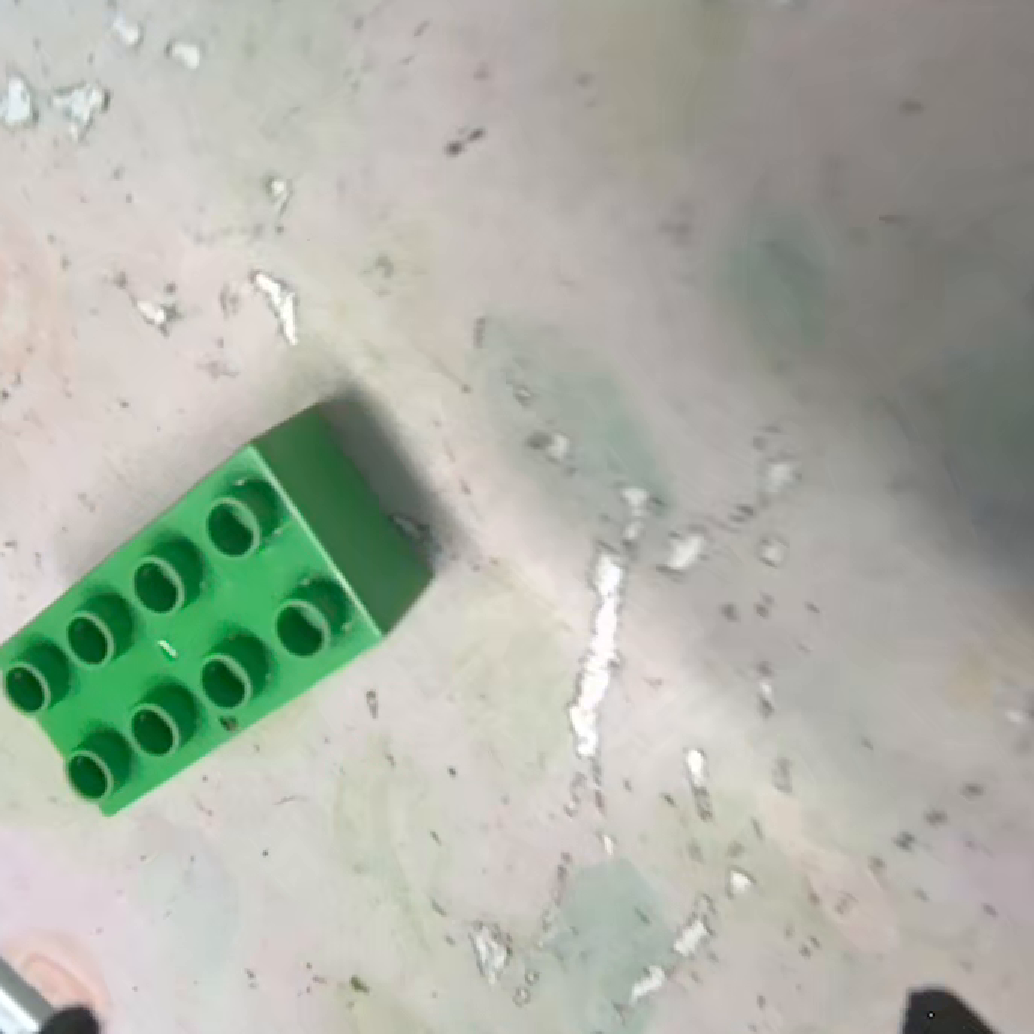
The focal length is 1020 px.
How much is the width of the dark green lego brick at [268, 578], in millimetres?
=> 31 millimetres.
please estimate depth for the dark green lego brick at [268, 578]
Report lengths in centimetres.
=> 14.6 centimetres.
